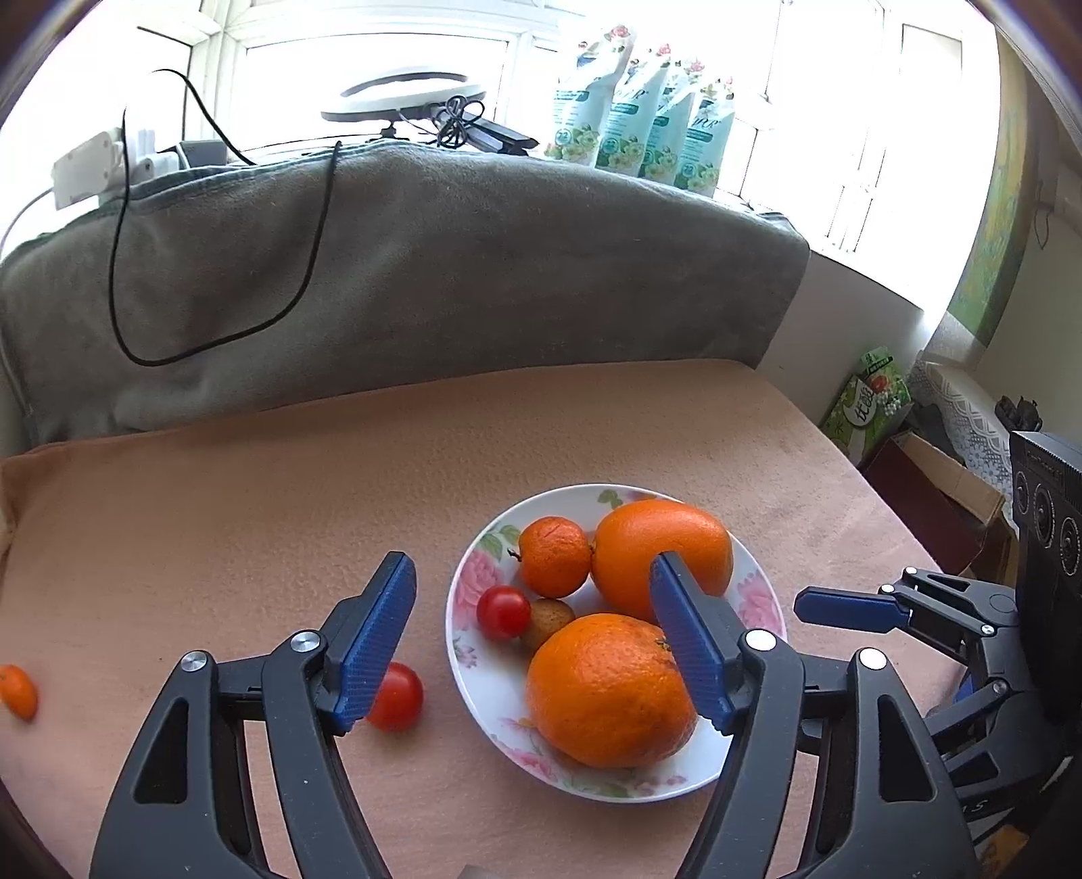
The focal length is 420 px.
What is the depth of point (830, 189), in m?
1.18
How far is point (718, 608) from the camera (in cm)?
8.7
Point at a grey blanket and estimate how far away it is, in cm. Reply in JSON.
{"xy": [405, 284], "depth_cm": 24.9}
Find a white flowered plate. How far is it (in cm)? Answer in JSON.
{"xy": [467, 683], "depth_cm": 15.2}
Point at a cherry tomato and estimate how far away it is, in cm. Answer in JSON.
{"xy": [502, 612], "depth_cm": 17.4}
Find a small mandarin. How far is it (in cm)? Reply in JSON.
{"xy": [555, 554], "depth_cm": 19.0}
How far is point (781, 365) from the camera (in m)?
0.52
